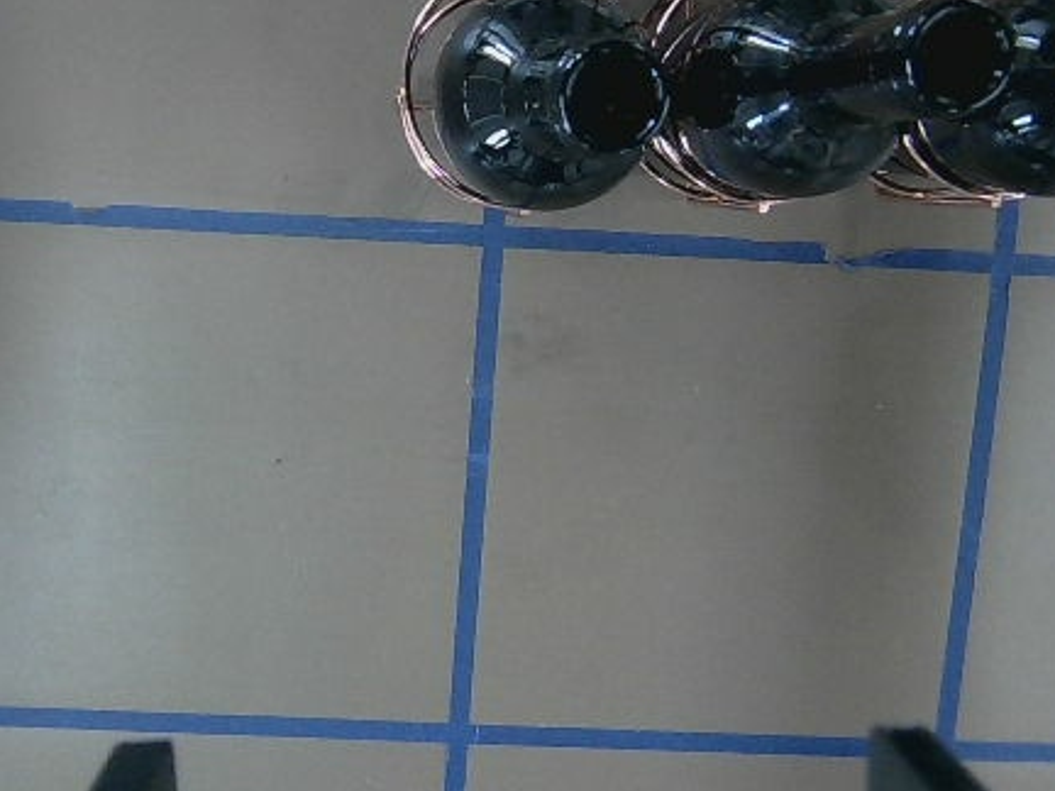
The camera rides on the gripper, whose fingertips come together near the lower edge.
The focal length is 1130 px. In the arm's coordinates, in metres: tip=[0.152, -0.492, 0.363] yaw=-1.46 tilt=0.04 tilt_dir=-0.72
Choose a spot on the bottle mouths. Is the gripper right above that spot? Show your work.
Bottle mouths: at (609, 93)
Where the gripper would land: (438, 413)
Gap right in the image ≈ 0.032 m
Gap up in the image ≈ 0.108 m
Image right, in the arm's axes = (cos(yaw), sin(yaw)) = (cos(-1.46), sin(-1.46)) = (0.111, -0.994)
Image up, in the arm's axes = (-sin(yaw), cos(yaw)) = (0.994, 0.111)
Move = gap right · image right + gap up · image up = 0.032 · (0.111, -0.994) + 0.108 · (0.994, 0.111) = (0.111, -0.020) m
Goal = tip + move = (0.152, -0.492) + (0.111, -0.020) = (0.263, -0.512) m
Distance to move = √(0.111² + (-0.020)²) = 0.113 m
Lined up (within 0.02 m)? 0.113 ≥ 0.02, so no
